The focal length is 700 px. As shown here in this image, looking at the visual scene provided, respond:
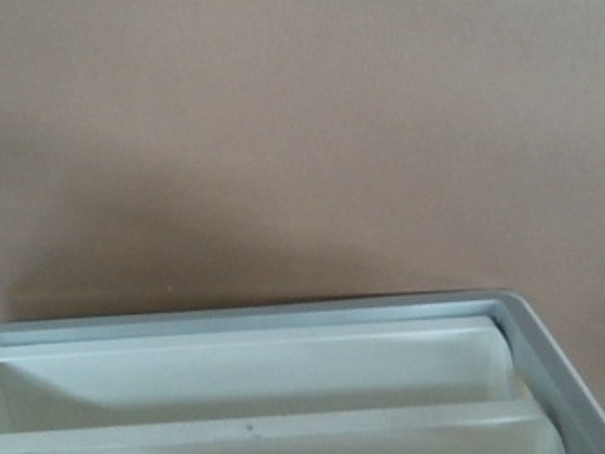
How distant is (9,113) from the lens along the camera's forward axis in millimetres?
319

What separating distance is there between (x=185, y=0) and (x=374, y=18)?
0.081 meters

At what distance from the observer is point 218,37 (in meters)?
0.307

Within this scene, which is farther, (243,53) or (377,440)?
(243,53)

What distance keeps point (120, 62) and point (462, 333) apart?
20.4cm

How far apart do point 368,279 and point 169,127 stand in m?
0.124

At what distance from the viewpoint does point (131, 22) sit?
304mm

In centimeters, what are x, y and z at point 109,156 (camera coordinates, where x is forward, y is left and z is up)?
(32.8, 9.0, 3.3)

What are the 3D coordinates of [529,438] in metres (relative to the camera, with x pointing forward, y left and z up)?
(0.282, -0.092, -0.086)

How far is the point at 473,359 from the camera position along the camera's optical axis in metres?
0.347

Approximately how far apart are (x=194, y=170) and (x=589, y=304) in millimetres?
213

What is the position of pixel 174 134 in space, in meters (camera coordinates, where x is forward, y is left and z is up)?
(0.324, 0.059, 0.043)

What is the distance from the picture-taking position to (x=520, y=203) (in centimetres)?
34.1

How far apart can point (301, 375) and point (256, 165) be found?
10.7 centimetres

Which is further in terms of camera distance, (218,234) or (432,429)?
(218,234)

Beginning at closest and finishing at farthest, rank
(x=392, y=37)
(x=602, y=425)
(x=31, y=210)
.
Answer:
(x=602, y=425) < (x=392, y=37) < (x=31, y=210)

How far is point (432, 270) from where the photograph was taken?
1.164ft

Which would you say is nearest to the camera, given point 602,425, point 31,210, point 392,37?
point 602,425

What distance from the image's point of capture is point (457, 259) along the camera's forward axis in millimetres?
353

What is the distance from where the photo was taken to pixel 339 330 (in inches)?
13.57

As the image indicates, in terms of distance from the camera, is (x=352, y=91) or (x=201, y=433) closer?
(x=201, y=433)

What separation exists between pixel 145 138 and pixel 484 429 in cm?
19.5

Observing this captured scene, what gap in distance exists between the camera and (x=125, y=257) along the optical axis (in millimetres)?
349
